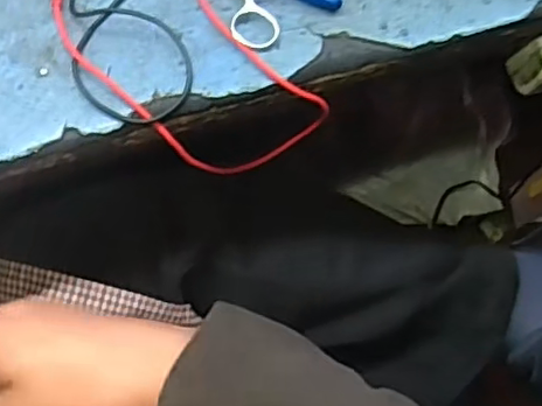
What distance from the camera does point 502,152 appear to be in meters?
0.997

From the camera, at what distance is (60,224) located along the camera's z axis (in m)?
0.494

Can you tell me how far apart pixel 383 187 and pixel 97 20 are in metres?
0.637

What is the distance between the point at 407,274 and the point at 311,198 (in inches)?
17.80

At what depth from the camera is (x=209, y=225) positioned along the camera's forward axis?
0.503 metres

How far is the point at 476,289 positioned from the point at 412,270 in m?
0.054

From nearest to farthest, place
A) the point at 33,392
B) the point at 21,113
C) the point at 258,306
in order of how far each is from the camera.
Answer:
1. the point at 33,392
2. the point at 21,113
3. the point at 258,306

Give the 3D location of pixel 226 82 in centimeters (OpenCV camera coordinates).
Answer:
(-2.6, -6.8, 39.4)

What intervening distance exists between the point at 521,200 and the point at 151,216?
32.66 inches

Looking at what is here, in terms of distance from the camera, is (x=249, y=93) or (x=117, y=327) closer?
(x=117, y=327)

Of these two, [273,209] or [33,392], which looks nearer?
[33,392]

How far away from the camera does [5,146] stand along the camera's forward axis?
1.217 feet

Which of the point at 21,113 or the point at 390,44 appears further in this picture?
the point at 390,44

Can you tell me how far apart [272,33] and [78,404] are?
22.8 cm

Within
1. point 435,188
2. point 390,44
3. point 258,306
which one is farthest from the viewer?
point 435,188

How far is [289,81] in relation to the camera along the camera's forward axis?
40.3 cm

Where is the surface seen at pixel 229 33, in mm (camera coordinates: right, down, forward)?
(-24, -99, 405)

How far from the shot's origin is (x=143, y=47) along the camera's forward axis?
1.308 ft

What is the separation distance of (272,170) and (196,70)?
0.626 meters

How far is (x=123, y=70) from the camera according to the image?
392 millimetres

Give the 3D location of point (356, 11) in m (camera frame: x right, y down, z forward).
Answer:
(0.051, -0.116, 0.425)

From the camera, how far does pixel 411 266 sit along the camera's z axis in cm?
57.2

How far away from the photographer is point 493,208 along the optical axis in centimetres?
100.8
